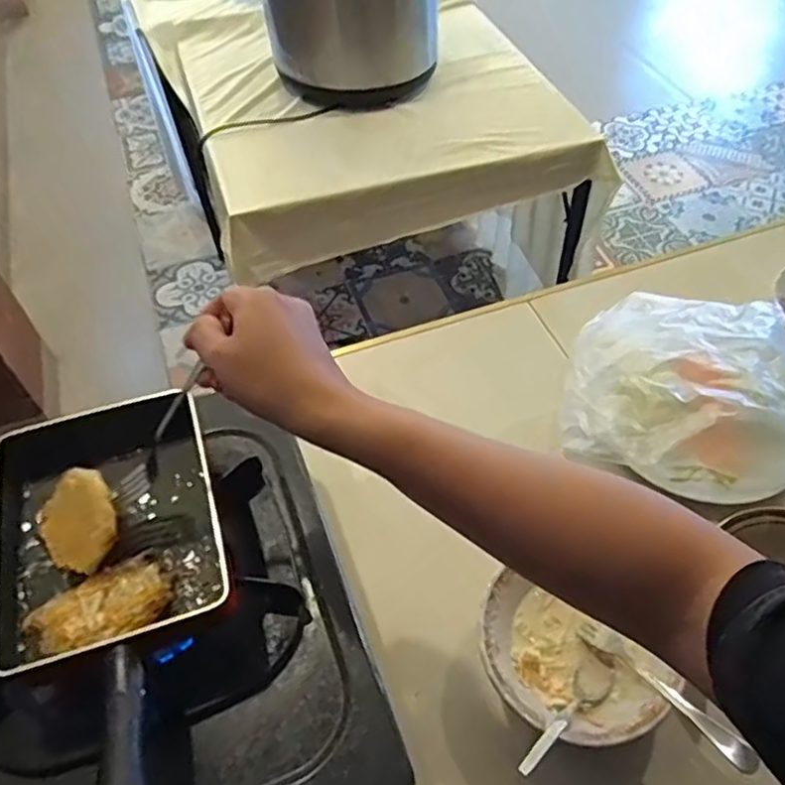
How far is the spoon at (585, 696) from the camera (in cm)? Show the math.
Edge pixels: (596, 657), (525, 777)
True size across the line of sight ≈ 10.7 cm
Apparent size = √((596 - 525)² + (777 - 657)²) = 139 px
Focal length ≈ 660 px
Distance from the camera = focal length × true size / apparent size = 660 × 10.7 / 139 = 50.8 cm
